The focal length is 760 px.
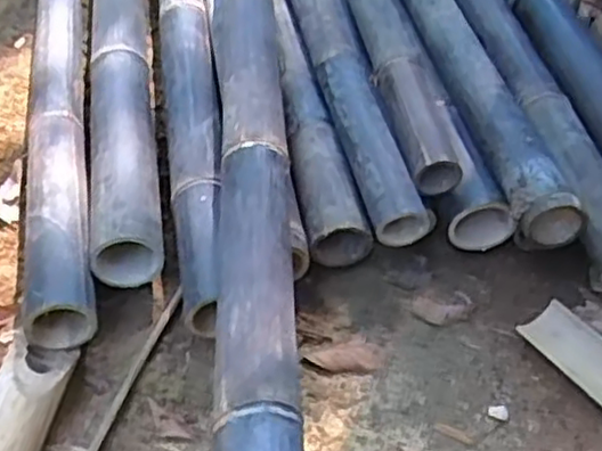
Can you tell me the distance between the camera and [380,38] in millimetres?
949

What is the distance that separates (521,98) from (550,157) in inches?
3.58

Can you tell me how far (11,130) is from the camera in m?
1.043

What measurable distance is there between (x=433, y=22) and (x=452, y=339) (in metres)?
0.420

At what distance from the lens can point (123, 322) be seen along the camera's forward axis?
81.8 cm

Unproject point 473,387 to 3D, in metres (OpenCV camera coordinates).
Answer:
(0.173, 0.162, 0.759)

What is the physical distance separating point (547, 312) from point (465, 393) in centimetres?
12.8

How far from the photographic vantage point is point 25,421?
695 mm

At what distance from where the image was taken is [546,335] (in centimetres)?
77.8

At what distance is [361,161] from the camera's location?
0.825m

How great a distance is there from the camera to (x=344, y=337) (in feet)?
2.603

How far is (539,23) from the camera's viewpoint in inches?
36.94

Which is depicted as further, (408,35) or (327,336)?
(408,35)

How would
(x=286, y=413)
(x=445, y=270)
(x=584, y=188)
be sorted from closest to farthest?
(x=286, y=413) < (x=584, y=188) < (x=445, y=270)

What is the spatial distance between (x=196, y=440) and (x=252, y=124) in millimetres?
320

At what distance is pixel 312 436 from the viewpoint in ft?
2.405

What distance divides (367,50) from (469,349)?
15.59 inches

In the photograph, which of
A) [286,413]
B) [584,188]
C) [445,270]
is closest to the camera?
[286,413]

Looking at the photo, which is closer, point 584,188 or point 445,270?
point 584,188

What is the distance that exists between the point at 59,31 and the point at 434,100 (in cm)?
54.6

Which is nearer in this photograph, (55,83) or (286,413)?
(286,413)

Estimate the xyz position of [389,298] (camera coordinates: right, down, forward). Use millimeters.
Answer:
(97, 80, 832)

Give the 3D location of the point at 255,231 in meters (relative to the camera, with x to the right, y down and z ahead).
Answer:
(-0.041, 0.005, 0.697)
